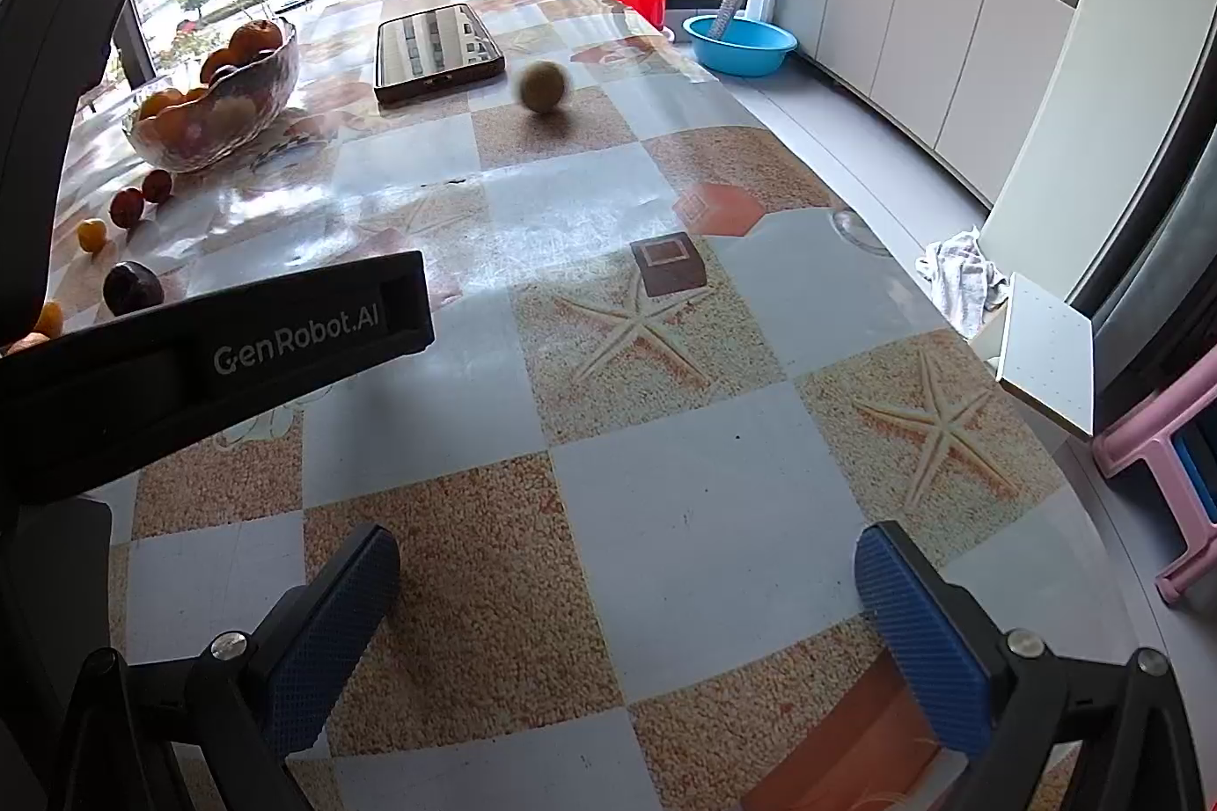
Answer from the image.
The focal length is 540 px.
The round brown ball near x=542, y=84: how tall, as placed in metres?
In this pose, the height of the round brown ball near x=542, y=84 is 0.022 meters.
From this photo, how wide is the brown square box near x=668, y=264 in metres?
To fit around the brown square box near x=668, y=264, the fingers should spread 0.020 meters.
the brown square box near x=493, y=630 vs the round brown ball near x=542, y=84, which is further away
Of the brown square box near x=493, y=630 and the round brown ball near x=542, y=84, the camera is farther from the round brown ball.
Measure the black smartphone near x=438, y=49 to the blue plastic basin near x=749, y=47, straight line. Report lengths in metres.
The vector from the black smartphone near x=438, y=49 to the blue plastic basin near x=749, y=47 has a length of 1.456 meters.
